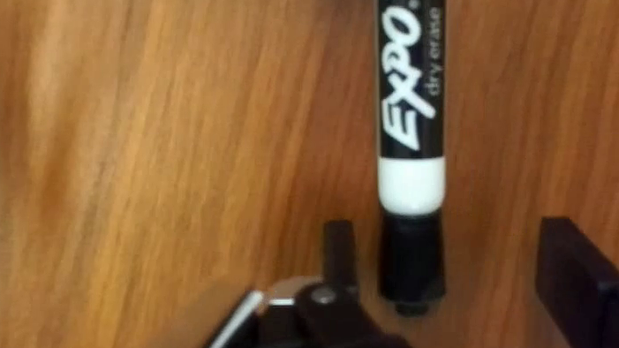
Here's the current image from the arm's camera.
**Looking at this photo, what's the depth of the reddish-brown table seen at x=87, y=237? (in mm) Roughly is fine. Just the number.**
167

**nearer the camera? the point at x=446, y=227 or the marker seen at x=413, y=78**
marker seen at x=413, y=78

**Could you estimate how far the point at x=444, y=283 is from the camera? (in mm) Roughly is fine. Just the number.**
164

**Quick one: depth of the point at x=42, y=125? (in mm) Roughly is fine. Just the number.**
162

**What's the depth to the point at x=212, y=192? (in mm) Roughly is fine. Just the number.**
167

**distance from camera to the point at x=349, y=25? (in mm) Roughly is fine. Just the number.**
160

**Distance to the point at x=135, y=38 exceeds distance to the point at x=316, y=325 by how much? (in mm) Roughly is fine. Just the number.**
46

